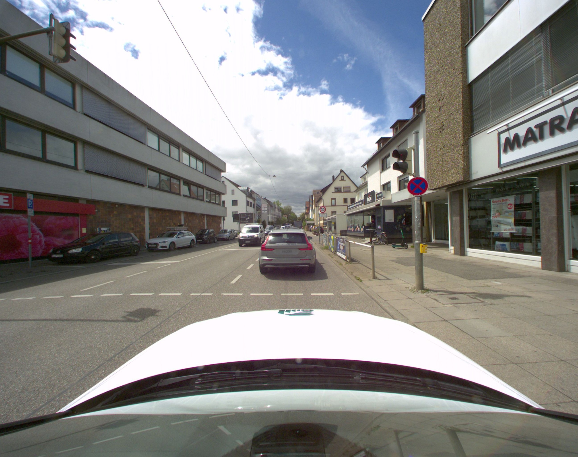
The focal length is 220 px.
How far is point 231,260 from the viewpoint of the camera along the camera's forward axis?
10.0 meters

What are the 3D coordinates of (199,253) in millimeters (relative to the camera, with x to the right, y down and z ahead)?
(-6025, 1656, 13953)

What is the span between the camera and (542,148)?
5622 mm

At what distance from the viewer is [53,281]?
699cm

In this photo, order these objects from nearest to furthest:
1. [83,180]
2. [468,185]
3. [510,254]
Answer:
1. [510,254]
2. [468,185]
3. [83,180]

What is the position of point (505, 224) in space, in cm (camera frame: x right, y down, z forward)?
(726, -10, 740)

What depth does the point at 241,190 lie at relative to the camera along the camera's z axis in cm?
6275

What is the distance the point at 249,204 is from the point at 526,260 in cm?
6244

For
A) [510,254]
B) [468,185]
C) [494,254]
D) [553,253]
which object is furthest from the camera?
[468,185]

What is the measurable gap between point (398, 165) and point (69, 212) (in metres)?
17.5

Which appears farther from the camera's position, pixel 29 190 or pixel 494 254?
pixel 29 190

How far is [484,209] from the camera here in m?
9.45

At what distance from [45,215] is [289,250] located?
578 inches

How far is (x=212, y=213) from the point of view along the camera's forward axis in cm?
3036

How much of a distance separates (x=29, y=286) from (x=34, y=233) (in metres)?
7.82

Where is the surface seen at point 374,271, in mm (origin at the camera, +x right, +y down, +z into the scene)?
(2532, 1364, 6698)

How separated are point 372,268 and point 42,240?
1695 cm

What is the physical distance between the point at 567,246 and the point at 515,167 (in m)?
2.65

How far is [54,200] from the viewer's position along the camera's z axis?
12.4m

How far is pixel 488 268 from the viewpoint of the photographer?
20.8 feet

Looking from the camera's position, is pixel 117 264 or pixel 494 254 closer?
pixel 494 254

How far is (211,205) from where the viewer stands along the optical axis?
29967 millimetres

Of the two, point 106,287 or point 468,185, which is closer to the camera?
point 106,287
